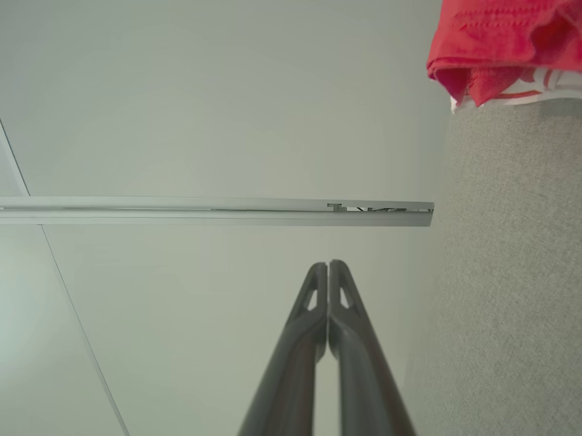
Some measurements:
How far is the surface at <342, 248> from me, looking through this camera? About 76.2 centimeters.
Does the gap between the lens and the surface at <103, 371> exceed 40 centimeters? Yes.
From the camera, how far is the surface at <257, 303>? About 84.1 centimeters.
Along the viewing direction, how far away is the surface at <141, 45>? About 66.5 centimeters.
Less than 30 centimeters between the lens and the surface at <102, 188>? No.
